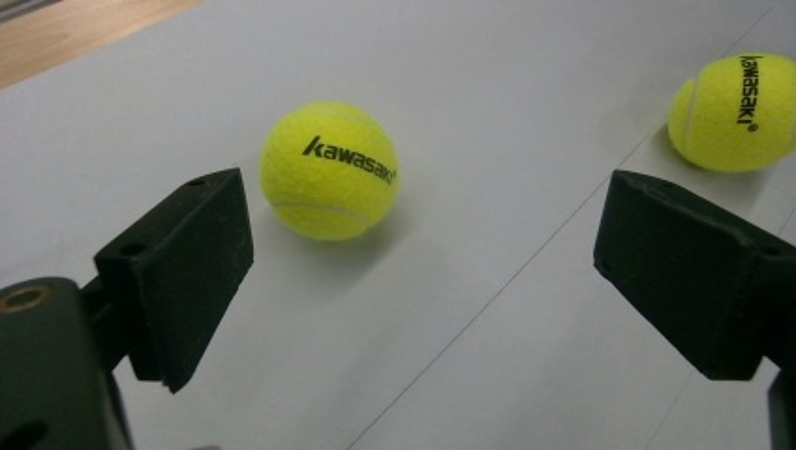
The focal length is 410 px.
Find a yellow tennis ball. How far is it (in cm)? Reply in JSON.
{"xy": [733, 105], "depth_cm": 21.4}
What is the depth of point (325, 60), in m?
0.277
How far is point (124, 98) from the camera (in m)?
0.250
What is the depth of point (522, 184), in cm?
24.2
